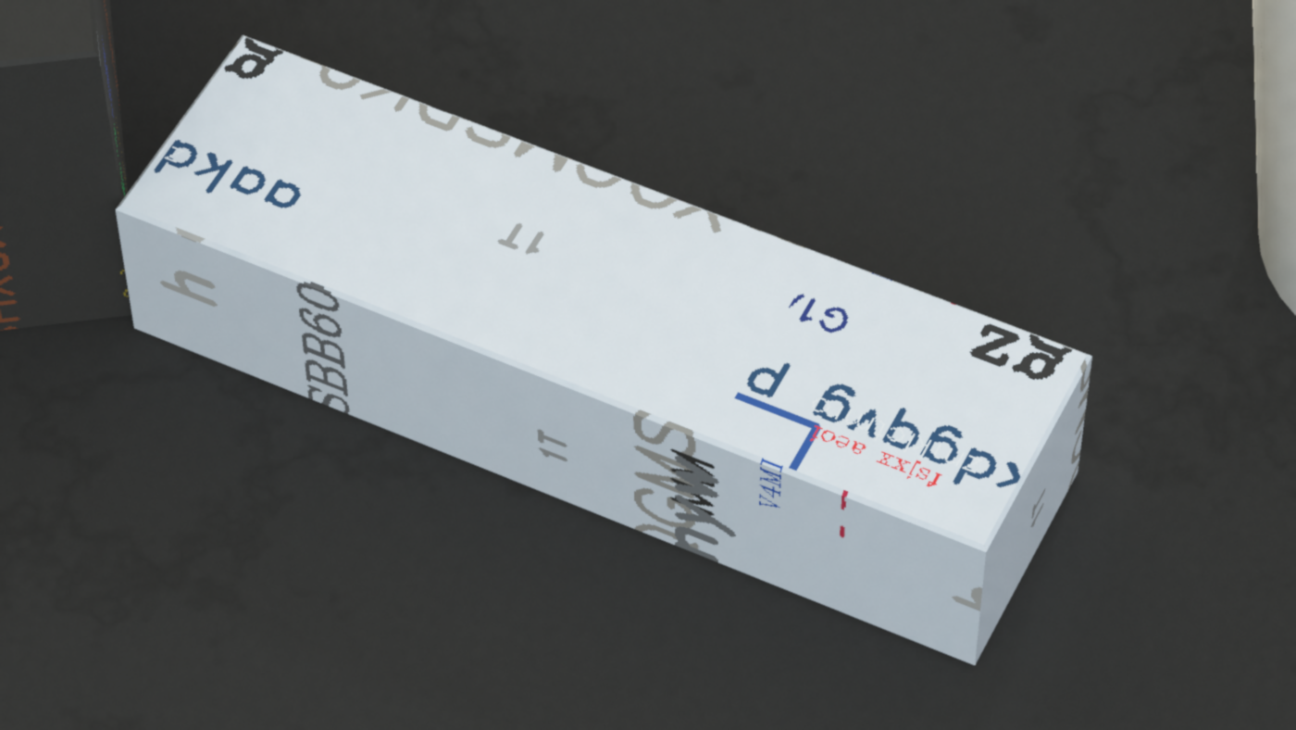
### In this picture, how far from the camera is the box at pixel (607, 345) (m)? No need to be exact.
0.80

### Distance of the spot at pixel (1273, 181) from the lens (m)? No need to be exact.
0.82

### 2 metres: is the spot at pixel (2, 471) farther than that from the camera? (yes/no)
no

### Estimate the true distance between the box at pixel (607, 345) and the spot at pixel (2, 471). Answer in m. No need to be exact.
0.12

### Distance of the spot at pixel (944, 273) from the lens (m)? No need to be exact.
0.85

### dist the spot at pixel (216, 14) to the spot at pixel (92, 602) (m)? No need to be exact.
0.14

